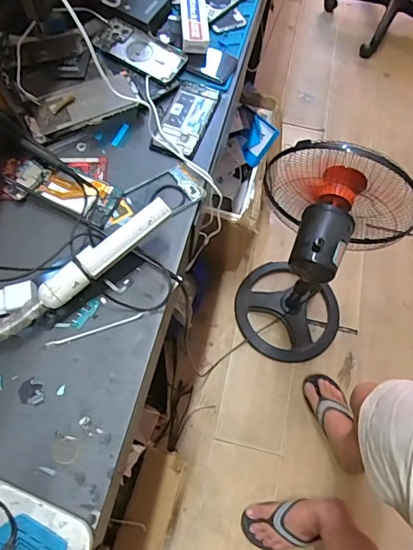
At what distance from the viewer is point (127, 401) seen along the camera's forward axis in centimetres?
56.3

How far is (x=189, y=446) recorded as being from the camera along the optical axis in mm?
1265

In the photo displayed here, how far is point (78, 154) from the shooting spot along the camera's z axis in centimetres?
69.6

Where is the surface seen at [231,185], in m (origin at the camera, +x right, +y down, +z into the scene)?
(0.076, -0.274, 1.357)

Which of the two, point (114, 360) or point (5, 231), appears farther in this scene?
point (5, 231)

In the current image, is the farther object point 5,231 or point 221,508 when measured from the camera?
point 221,508

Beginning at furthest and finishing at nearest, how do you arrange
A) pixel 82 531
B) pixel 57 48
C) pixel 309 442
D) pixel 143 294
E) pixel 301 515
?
pixel 309 442
pixel 301 515
pixel 57 48
pixel 143 294
pixel 82 531

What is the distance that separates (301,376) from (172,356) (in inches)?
15.20

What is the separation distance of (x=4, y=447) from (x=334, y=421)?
0.926 meters

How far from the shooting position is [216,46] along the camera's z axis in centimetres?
80.3

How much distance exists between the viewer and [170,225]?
66.4 centimetres

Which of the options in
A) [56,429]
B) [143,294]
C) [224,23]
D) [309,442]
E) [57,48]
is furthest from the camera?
[309,442]

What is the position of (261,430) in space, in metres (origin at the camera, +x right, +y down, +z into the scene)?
(0.156, 0.435, 1.299)

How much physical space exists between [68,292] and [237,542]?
0.951 metres

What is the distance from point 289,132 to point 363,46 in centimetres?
59.4

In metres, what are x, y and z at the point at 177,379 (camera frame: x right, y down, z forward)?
(-0.085, 0.304, 1.337)

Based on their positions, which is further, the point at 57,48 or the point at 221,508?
the point at 221,508

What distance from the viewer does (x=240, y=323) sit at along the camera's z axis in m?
1.400

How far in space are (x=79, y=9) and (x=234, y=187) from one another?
0.691 meters

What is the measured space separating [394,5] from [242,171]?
1.138 meters

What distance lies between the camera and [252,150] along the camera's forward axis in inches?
51.76

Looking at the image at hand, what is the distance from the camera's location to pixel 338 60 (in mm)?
1861

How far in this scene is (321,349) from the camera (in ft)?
4.570
